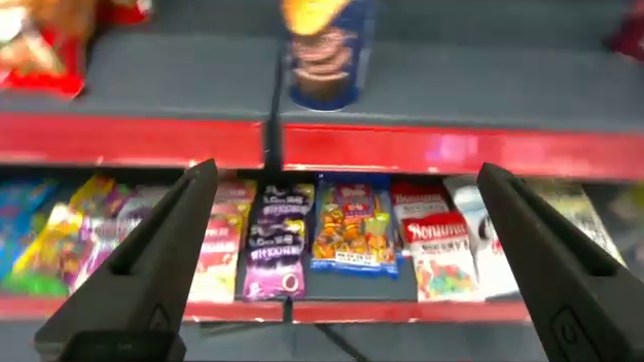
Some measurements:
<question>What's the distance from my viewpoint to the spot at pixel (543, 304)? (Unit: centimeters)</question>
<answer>8.5 cm.</answer>
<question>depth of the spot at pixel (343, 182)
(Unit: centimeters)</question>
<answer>70.4 cm.</answer>
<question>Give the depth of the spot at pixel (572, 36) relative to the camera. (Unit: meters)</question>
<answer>0.407 m.</answer>
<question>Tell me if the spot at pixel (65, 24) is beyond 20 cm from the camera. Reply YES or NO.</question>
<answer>YES.</answer>
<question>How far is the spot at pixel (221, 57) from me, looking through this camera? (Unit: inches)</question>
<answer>13.0 in.</answer>
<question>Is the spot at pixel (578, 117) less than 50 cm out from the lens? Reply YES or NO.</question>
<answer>YES.</answer>
